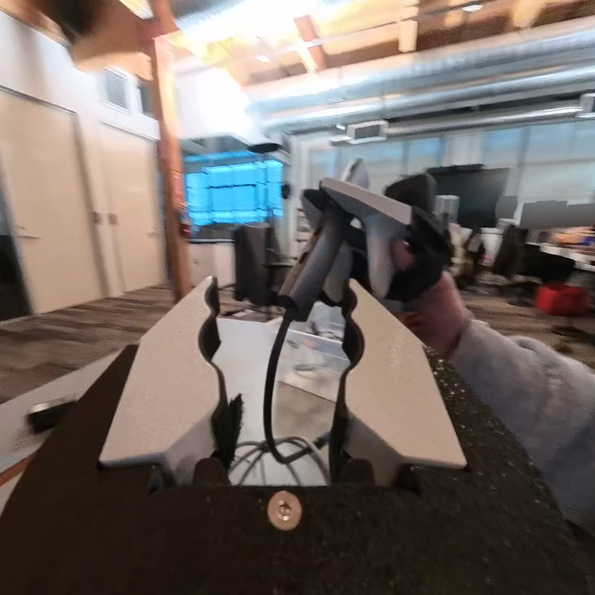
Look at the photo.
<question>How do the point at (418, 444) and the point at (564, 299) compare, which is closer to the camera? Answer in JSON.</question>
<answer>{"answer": "point at (418, 444)"}</answer>
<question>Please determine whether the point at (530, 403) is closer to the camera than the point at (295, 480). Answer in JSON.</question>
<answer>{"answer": true}</answer>
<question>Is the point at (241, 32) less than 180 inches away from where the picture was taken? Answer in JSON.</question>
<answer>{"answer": true}</answer>
